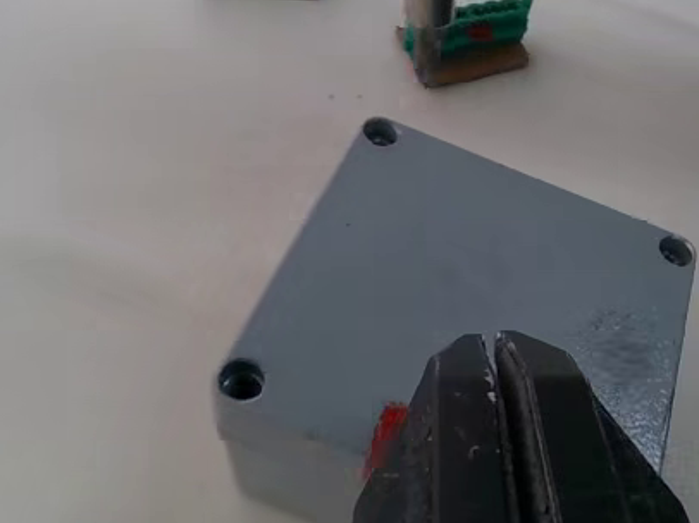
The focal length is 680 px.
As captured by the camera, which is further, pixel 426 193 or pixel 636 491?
pixel 426 193

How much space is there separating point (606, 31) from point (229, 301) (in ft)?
0.611

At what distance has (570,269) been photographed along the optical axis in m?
0.133

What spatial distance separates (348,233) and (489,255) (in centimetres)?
2.8

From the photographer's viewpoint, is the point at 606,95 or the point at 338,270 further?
the point at 606,95

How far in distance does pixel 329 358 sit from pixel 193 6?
0.573 feet

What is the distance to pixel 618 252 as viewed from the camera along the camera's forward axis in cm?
13.6

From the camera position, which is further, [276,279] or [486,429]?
[276,279]

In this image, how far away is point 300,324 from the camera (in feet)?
0.402

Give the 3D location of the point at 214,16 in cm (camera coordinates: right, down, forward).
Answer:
(-4.6, -8.5, 24.7)

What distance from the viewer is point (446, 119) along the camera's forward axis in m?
0.229

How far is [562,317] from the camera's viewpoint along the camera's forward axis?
12.6cm

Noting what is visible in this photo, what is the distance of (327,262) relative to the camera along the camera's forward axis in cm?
12.6

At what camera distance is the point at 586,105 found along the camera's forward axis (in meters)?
0.240

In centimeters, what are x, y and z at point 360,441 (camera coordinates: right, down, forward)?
(0.2, 3.0, 11.1)

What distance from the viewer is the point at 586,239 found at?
0.137m
